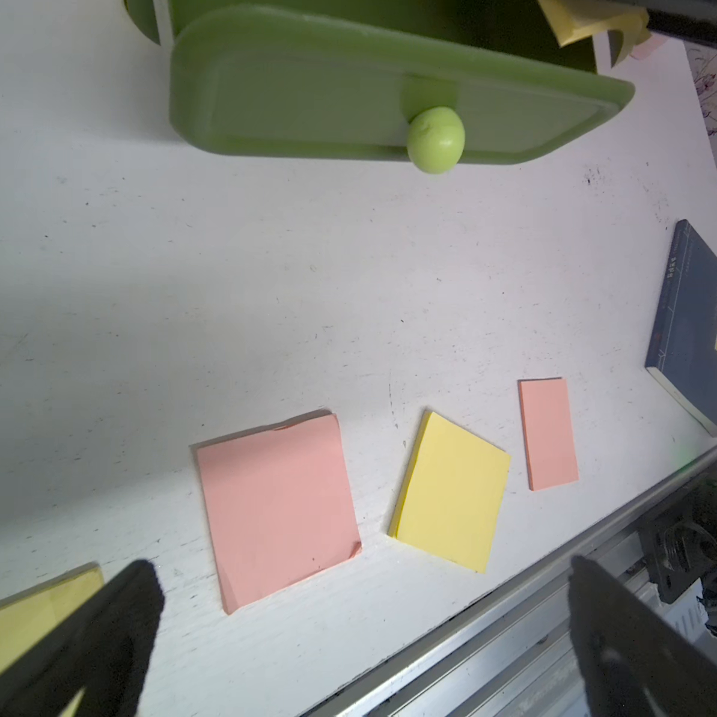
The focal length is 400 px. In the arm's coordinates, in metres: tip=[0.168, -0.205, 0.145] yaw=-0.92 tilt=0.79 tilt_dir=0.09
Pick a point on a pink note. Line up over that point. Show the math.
Pink note: at (277, 490)
Spot straight below the gripper: (255, 498)
Gap right in the picture ≈ 0.012 m
Gap up in the picture ≈ 0.004 m
Picture right, in the arm's axes = (cos(yaw), sin(yaw)) = (cos(-0.92), sin(-0.92)) = (0.606, -0.796)
Picture up, in the arm's axes = (-sin(yaw), cos(yaw)) = (0.796, 0.606)
Move = gap right × picture right + gap up × picture up = 0.012 × (0.606, -0.796) + 0.004 × (0.796, 0.606) = (0.010, -0.007) m
Target = tip + move = (0.168, -0.205) + (0.010, -0.007) = (0.178, -0.212) m
Distance to move = √(0.010² + (-0.007)²) = 0.012 m
Lined up before the move (within 0.02 m)? 0.012 < 0.02, so yes
